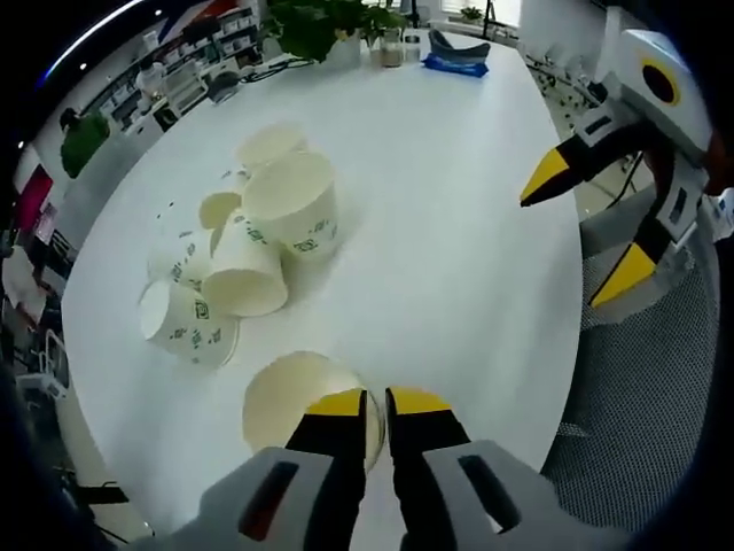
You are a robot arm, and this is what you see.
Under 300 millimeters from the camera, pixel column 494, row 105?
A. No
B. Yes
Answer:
A.
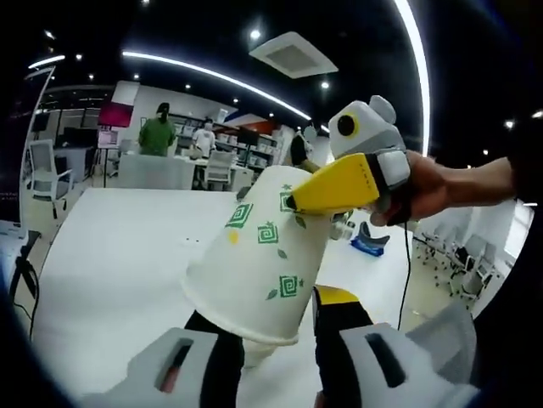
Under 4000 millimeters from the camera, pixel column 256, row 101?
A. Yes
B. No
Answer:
B.
